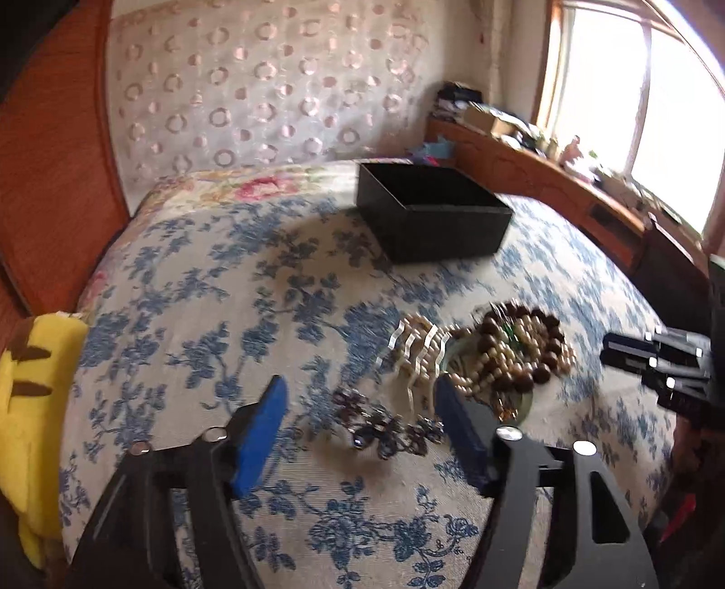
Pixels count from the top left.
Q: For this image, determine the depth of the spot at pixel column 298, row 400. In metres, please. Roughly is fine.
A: About 0.15 m
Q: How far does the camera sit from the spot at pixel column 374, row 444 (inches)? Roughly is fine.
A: About 5 in
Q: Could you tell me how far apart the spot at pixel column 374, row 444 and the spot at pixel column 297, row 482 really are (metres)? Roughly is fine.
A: About 0.05 m
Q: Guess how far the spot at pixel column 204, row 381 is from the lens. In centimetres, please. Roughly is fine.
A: About 15 cm
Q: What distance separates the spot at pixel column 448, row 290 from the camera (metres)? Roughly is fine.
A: About 0.23 m
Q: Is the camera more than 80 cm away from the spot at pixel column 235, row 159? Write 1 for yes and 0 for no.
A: 1
